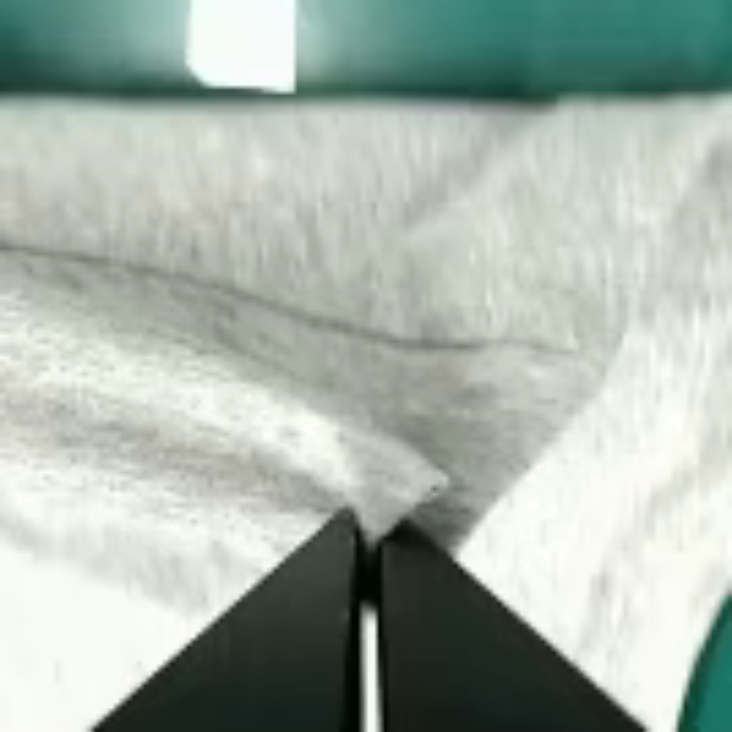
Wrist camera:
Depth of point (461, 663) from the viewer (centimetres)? 11.8 cm.
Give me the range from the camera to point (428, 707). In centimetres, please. 11.2 cm.
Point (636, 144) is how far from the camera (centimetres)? 23.3 cm.
